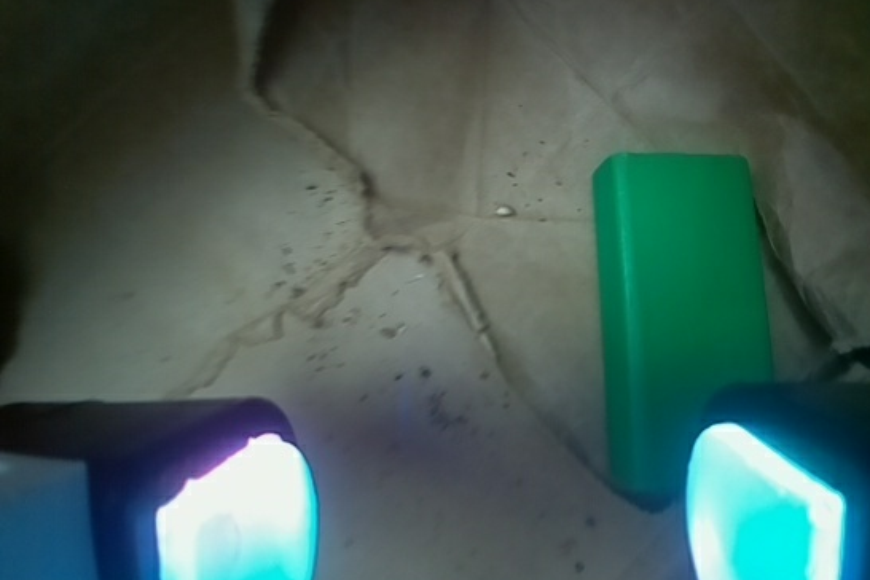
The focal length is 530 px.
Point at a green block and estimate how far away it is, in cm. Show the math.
Pixel: (681, 281)
Opposite edges: (603, 330), (767, 320)
Size in the image = √((767 - 603)² + (330 - 320)²) = 164 px
Actual size ≈ 3.2 cm
Depth = focal length × actual size / size in the image = 530 × 3.2 / 164 = 10.3 cm
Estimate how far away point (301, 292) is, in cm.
11.7
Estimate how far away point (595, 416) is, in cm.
11.3
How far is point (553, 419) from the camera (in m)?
0.113
